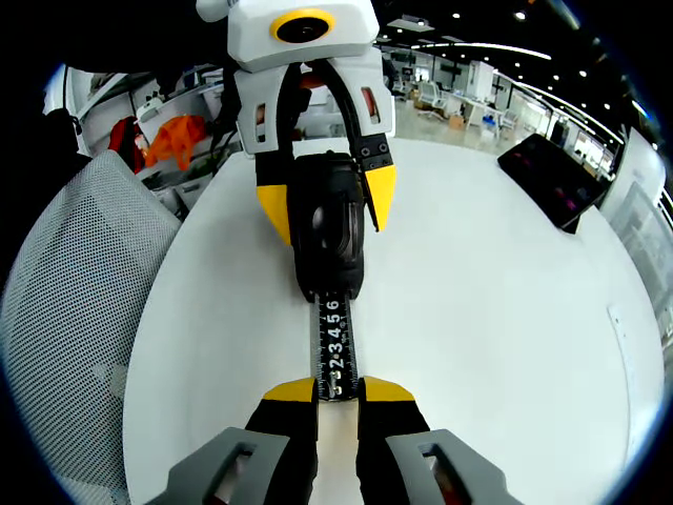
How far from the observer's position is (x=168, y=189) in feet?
3.400

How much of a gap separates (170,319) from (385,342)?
18.3cm

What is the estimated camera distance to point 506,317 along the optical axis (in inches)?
5.86

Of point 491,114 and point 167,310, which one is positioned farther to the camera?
point 491,114

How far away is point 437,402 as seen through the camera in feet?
0.380

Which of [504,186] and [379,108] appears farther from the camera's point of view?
[504,186]

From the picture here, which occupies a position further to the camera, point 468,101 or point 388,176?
point 468,101

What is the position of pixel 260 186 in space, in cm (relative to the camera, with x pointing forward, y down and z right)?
(13.9, -5.6, -5.3)

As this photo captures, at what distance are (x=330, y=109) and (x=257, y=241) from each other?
942 millimetres

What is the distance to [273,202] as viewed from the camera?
14.4cm

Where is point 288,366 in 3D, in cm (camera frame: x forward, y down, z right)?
(13.6, 6.6, -3.3)

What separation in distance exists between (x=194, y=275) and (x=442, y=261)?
23.8cm

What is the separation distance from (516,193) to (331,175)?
0.366m

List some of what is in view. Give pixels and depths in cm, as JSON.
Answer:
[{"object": "case", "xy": [327, 225], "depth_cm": 12.3}, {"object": "blade", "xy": [333, 342], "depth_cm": 12.8}]

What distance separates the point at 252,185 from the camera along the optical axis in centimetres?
29.5

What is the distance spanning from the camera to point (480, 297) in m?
0.164

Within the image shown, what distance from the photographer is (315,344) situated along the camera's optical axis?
12.9 cm

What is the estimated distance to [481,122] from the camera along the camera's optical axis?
284.4 centimetres
